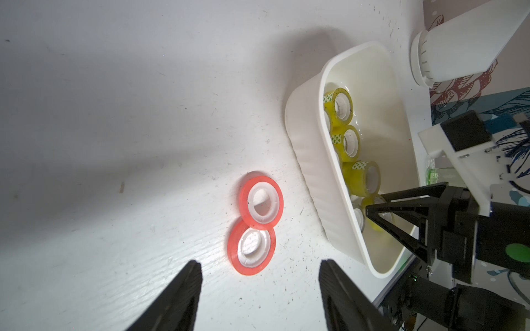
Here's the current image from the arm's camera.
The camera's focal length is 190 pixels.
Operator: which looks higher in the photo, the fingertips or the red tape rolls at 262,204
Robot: The red tape rolls at 262,204.
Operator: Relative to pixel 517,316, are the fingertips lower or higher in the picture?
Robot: Higher.
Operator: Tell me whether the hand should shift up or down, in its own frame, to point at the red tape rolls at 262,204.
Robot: Down.
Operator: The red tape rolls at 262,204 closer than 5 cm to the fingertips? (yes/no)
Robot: No.
